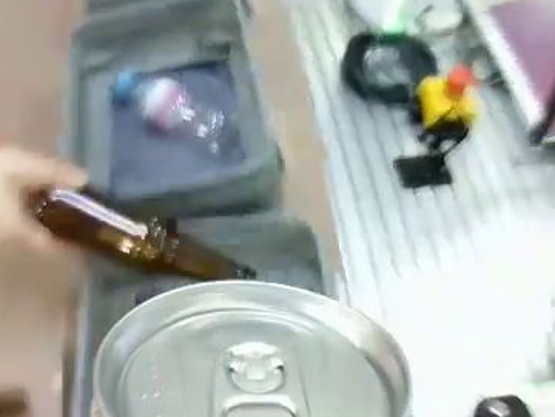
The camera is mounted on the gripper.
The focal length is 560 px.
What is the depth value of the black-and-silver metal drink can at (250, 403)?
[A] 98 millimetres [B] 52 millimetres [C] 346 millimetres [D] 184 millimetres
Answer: [A] 98 millimetres
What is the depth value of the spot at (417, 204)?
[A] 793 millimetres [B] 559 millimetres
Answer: [A] 793 millimetres
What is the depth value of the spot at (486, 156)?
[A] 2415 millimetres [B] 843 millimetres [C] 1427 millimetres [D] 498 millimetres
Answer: [B] 843 millimetres
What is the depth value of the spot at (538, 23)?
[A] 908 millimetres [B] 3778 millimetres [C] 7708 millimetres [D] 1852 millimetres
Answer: [A] 908 millimetres
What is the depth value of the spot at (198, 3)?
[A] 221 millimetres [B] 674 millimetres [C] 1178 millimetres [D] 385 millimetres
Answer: [B] 674 millimetres
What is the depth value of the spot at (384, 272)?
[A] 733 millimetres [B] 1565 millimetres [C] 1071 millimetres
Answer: [A] 733 millimetres
